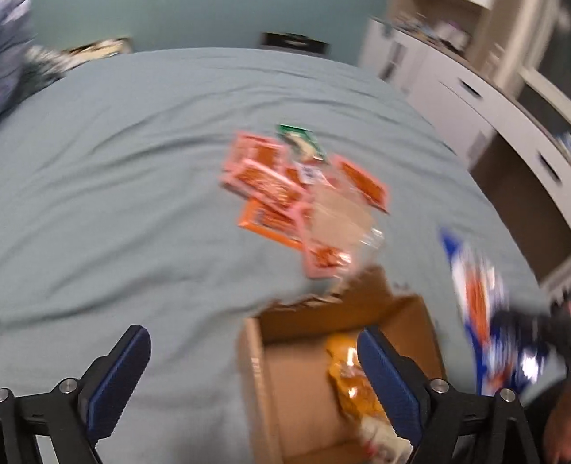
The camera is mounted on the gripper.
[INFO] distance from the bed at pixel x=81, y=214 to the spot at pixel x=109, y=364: 12 inches
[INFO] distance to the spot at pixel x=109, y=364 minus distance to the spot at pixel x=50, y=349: -4 inches
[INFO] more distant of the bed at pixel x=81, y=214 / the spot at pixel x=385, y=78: the spot at pixel x=385, y=78
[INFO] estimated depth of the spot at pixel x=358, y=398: 7 inches
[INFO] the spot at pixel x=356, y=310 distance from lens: 9 inches
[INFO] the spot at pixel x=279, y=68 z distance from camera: 28 inches
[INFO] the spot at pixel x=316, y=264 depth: 12 inches
